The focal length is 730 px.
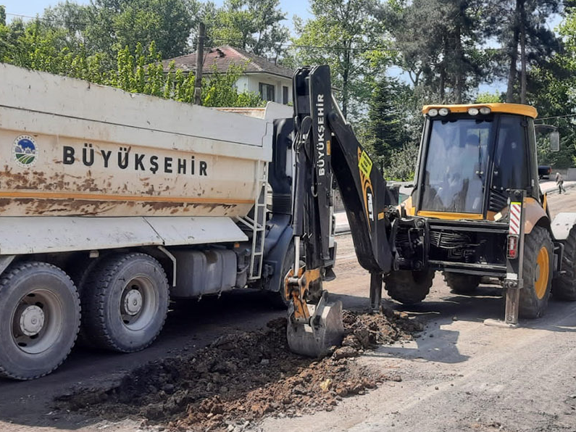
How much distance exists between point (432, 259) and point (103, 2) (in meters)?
63.7

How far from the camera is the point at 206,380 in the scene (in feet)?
19.9

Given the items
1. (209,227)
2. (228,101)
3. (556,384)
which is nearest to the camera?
(556,384)

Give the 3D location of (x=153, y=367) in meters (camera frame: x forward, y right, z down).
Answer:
(6.47, -1.18, 1.33)

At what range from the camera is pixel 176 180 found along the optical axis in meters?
7.69

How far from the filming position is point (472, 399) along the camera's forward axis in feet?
18.7

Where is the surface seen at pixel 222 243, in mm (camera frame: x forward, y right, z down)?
(8624, -761, 320)

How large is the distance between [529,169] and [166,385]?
18.4 feet

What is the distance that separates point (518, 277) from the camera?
27.5 feet

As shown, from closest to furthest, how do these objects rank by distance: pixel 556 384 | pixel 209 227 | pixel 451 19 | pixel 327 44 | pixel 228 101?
pixel 556 384, pixel 209 227, pixel 228 101, pixel 451 19, pixel 327 44

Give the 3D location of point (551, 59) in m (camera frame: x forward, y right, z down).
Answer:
(42.63, 15.80, -9.41)

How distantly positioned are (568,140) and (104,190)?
47847 millimetres

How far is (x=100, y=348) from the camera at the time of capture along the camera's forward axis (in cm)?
709

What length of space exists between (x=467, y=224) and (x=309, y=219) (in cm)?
272

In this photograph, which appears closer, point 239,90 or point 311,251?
point 311,251

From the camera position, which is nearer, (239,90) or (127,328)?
(127,328)

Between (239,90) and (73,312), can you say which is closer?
(73,312)

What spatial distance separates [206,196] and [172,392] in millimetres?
2817

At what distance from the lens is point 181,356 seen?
706 cm

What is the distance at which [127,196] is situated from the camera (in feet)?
23.5

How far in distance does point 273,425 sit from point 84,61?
19.0 meters

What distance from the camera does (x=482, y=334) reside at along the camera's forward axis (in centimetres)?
806

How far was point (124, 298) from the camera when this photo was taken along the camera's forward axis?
7.21 metres
